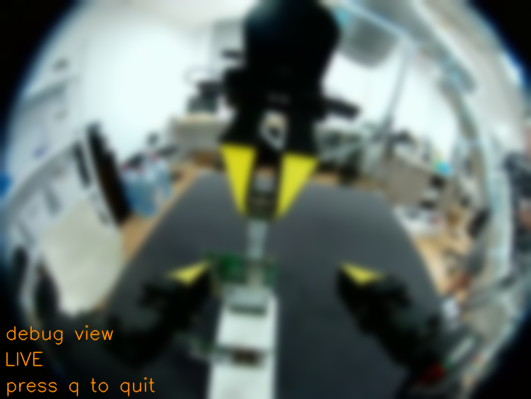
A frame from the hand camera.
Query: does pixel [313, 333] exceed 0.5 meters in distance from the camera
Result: no
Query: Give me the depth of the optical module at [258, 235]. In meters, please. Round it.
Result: 0.1
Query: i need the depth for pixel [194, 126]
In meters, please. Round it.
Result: 2.8
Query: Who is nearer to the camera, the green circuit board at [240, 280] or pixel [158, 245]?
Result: green circuit board at [240, 280]
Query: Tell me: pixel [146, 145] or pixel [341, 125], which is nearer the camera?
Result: pixel [146, 145]
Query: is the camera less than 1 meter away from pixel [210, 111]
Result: no
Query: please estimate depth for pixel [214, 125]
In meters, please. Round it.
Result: 2.8
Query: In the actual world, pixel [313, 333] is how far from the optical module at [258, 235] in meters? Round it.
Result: 0.2
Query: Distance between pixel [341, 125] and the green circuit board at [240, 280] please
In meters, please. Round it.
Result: 2.7
